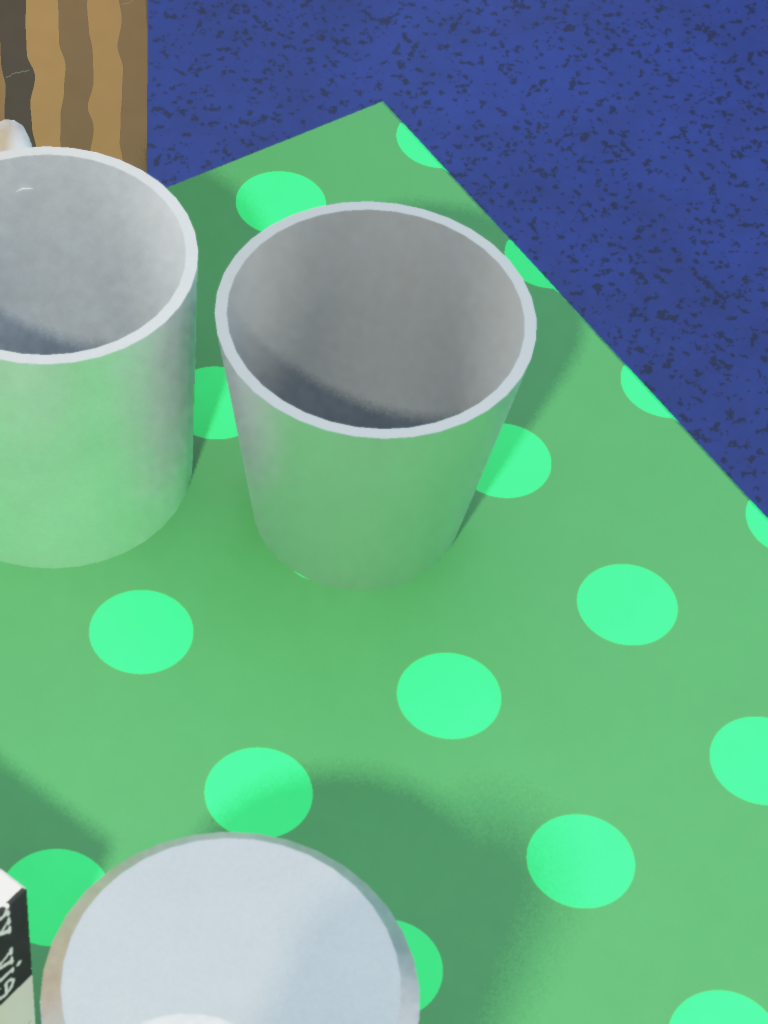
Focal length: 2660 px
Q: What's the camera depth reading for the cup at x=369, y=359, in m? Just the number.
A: 0.733
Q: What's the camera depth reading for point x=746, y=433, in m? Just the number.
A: 1.935
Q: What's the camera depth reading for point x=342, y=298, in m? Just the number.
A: 0.718
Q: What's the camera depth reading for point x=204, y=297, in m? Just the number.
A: 0.782
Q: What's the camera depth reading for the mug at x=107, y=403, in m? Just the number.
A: 0.669
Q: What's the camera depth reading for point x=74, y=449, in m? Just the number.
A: 0.678
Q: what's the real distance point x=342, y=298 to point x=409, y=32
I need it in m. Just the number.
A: 1.504
